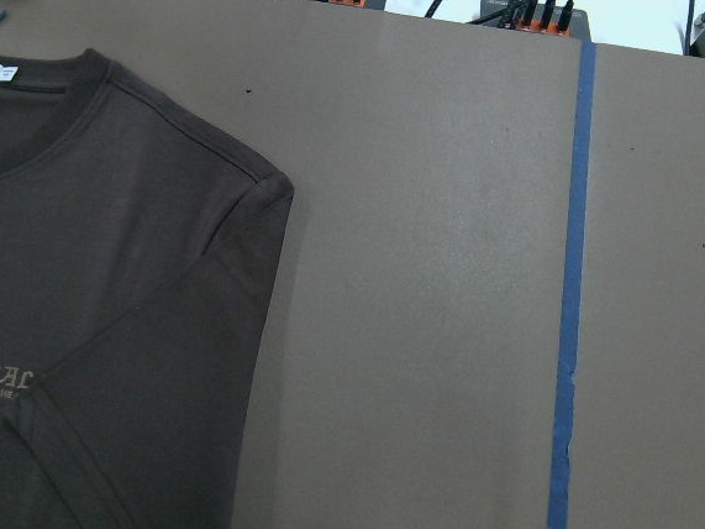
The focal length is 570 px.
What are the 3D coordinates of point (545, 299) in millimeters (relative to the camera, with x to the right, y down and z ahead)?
(111, 20, 331)

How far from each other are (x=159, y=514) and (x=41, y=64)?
0.959ft

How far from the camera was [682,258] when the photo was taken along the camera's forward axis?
34.1cm

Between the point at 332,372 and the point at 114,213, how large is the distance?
0.533ft

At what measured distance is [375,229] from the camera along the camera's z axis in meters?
0.34

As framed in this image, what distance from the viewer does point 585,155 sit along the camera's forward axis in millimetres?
361

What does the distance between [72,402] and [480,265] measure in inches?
9.46

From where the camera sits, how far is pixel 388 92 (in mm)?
373

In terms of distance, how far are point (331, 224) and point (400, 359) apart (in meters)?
0.09

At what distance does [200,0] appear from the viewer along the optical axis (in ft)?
1.29

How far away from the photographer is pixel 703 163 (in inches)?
14.22

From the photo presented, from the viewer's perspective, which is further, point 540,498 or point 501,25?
point 501,25

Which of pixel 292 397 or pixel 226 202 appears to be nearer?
pixel 292 397

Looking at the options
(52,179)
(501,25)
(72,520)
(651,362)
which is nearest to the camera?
(72,520)

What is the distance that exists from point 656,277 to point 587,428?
100mm

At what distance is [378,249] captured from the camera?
0.34 metres

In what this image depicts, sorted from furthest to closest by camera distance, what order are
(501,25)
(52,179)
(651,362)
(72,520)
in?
1. (501,25)
2. (52,179)
3. (651,362)
4. (72,520)

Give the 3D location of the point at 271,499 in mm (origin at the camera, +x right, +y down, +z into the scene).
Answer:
(-42, 121, 294)

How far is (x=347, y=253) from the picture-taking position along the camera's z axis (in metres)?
0.34

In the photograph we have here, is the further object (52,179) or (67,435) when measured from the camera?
(52,179)

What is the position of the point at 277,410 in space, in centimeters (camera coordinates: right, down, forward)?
(-4.1, 7.9, 30.8)

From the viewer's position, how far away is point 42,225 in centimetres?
33.7

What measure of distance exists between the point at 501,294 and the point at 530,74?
6.06 inches
